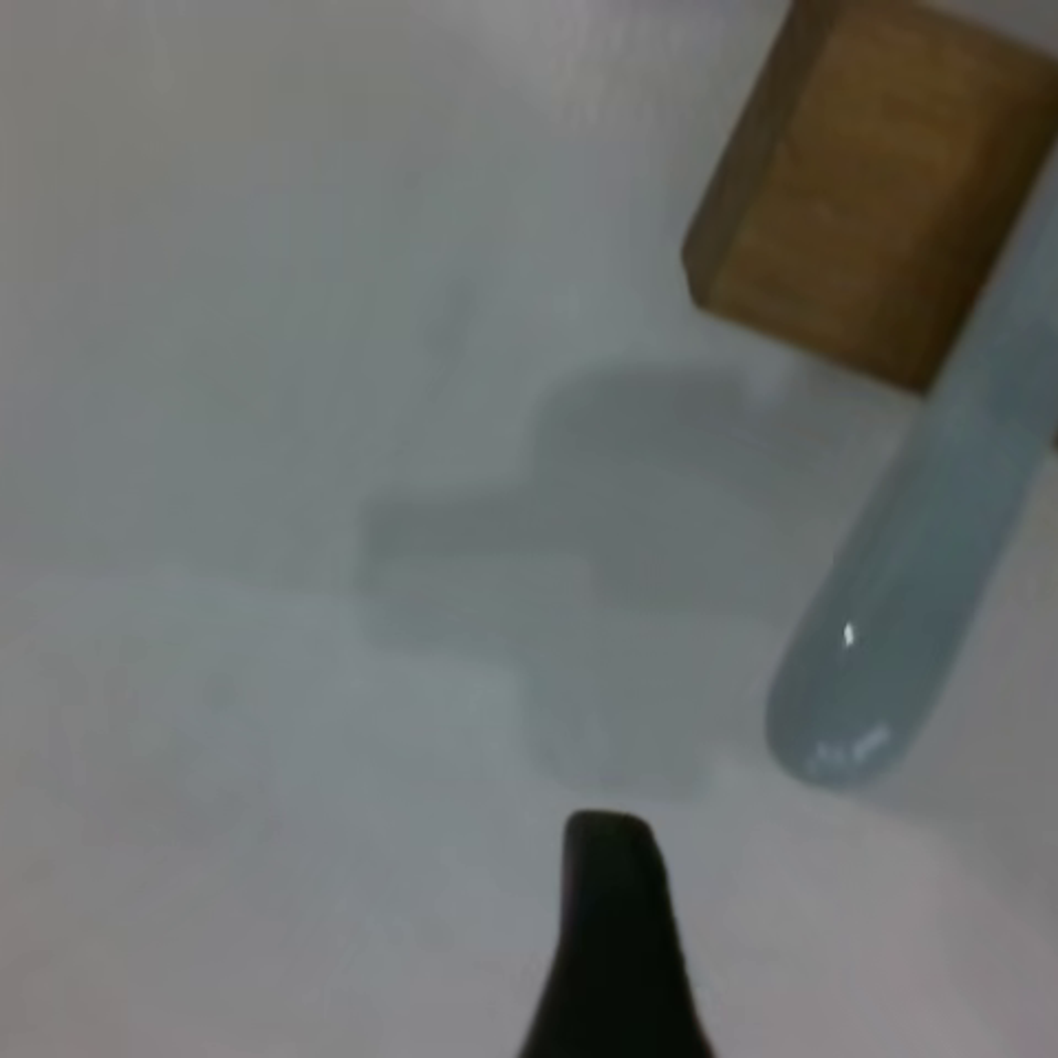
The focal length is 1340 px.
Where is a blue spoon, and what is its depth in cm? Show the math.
Position in the image: (940, 552)
Endpoints: (915, 423), (1032, 484)
Size in pixels = sqrt((1032 - 915)^2 + (484 - 423)^2) = 132 px
True size: about 1.2 cm
Depth = focal length * true size / size in pixels = 1340 * 1.2 / 132 = 12.2 cm
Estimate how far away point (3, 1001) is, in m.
0.22
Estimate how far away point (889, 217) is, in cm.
13.4
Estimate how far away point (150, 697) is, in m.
0.20
